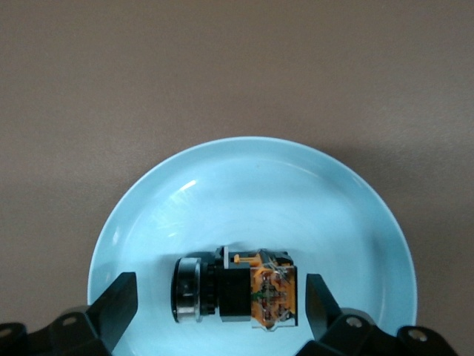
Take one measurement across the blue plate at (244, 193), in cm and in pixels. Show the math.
True span ≈ 17.4 cm
Edges: (95, 246), (406, 246)
Span in pixels = 406 − 95 = 311 px
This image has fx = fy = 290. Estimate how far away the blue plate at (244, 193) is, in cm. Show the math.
Distance = focal length × true span ÷ span in pixels = 290 × 17.4 ÷ 311 = 16.2 cm
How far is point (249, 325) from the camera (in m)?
0.173
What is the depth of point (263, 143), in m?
0.161
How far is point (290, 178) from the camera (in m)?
0.167
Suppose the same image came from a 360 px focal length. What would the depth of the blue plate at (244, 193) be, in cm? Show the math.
Distance = focal length × true span ÷ span in pixels = 360 × 17.4 ÷ 311 = 20.1 cm
